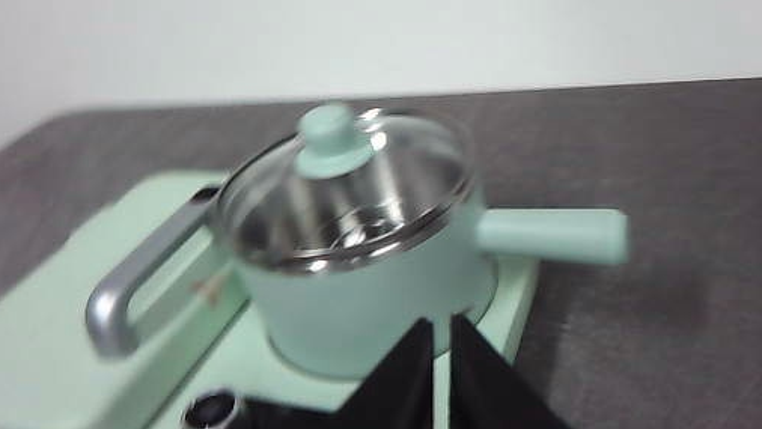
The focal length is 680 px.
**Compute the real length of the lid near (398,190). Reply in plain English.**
Tip to tip, the lid near (398,190) measures about 154 millimetres.

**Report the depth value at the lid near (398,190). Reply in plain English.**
In camera coordinates, the lid near (398,190) has a depth of 440 millimetres.

